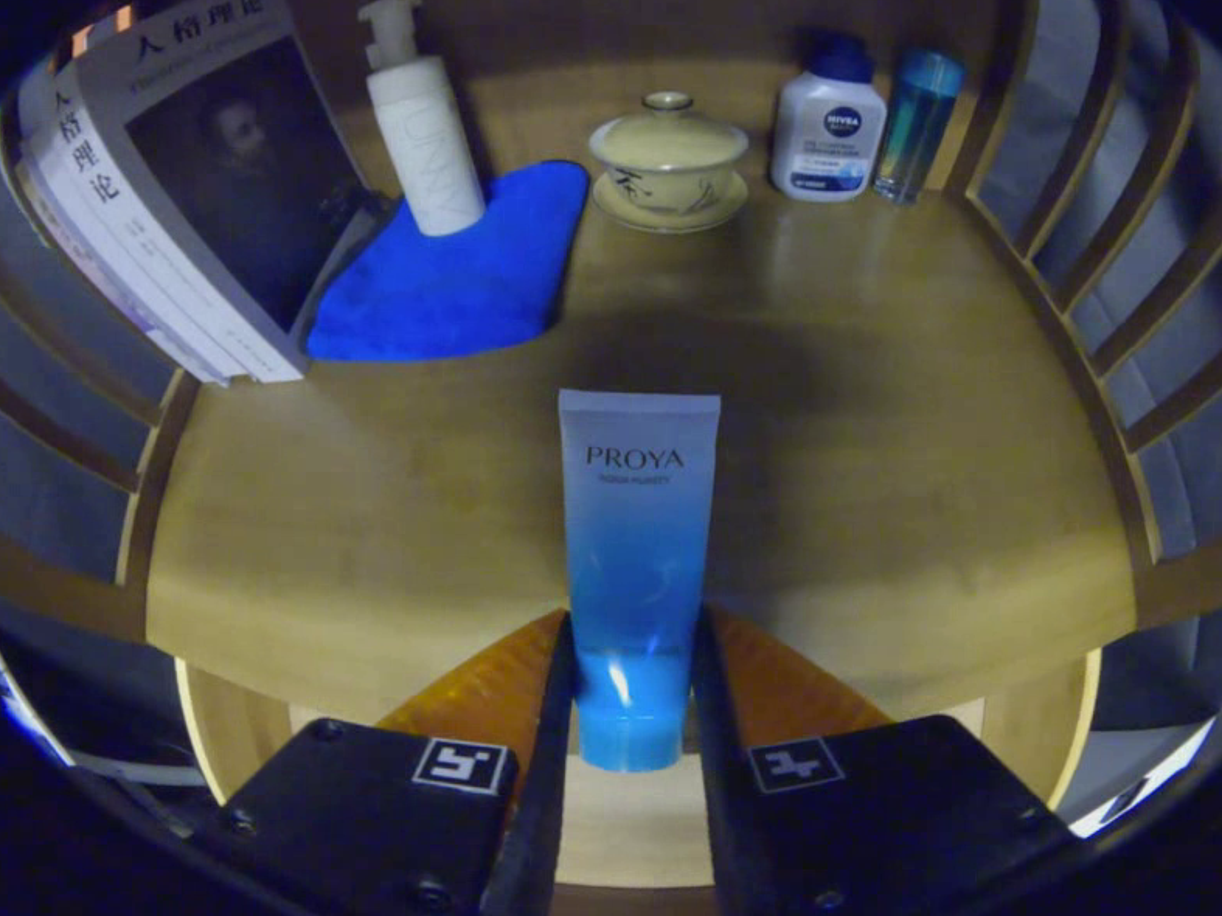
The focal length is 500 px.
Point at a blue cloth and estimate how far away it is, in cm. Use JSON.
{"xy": [458, 270], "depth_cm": 23.3}
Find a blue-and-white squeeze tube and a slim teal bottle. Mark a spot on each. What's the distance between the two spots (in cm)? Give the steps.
Blue-and-white squeeze tube: at (637, 534), depth ≈ 11.3 cm
Slim teal bottle: at (918, 123), depth ≈ 21.7 cm
Difference across the image ≈ 29.2 cm
Depth difference = 21.7 - 11.3 = 10.4 cm
Total distance = √(difference across the image² + depth difference²) = √(29.2² + 10.4²) = 31.0 cm
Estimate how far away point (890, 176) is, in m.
0.27
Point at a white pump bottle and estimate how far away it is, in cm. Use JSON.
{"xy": [424, 131], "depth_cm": 19.7}
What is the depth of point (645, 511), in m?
0.11
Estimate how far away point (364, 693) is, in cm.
14.3
